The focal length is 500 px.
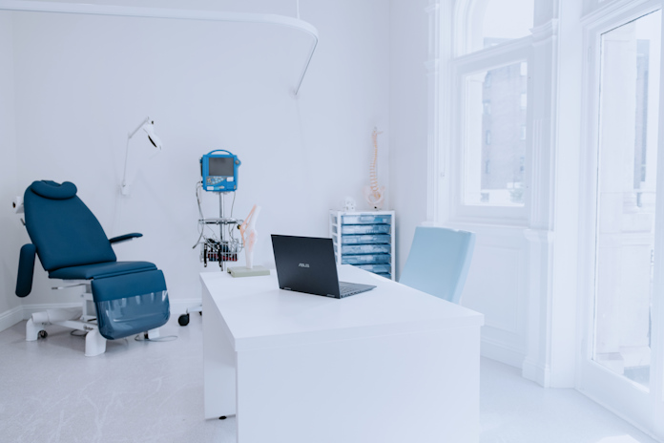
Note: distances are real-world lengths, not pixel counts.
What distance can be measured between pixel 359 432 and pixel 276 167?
3.39m

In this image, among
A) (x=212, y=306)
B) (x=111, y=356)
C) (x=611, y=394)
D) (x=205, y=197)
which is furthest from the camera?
(x=205, y=197)

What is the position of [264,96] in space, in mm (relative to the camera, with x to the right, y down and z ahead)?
(-611, -1131, 4520)

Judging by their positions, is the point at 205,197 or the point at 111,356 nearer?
the point at 111,356

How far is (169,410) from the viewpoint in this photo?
2514 millimetres

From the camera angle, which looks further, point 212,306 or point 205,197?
point 205,197

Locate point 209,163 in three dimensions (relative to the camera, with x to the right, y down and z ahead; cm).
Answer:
(-99, -47, 403)

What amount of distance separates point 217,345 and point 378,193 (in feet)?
8.24

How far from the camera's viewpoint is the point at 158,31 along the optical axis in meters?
4.34

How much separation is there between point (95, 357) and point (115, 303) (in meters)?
0.40

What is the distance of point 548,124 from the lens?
2.78 m

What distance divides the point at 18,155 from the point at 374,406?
13.4ft

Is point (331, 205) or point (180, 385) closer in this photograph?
point (180, 385)

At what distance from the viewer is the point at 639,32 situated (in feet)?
7.82

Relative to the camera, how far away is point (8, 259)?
413cm

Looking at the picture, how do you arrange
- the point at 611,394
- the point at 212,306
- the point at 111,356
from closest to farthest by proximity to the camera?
the point at 212,306 < the point at 611,394 < the point at 111,356

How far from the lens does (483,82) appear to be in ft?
11.4

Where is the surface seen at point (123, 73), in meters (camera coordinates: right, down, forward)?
(-1.80, -1.28, 4.31)

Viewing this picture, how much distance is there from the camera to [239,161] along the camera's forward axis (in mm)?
4066

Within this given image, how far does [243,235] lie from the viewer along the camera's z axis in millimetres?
2322

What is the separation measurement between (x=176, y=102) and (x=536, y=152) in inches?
120

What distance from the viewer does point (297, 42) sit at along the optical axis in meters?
4.56

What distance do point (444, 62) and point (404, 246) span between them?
157 cm
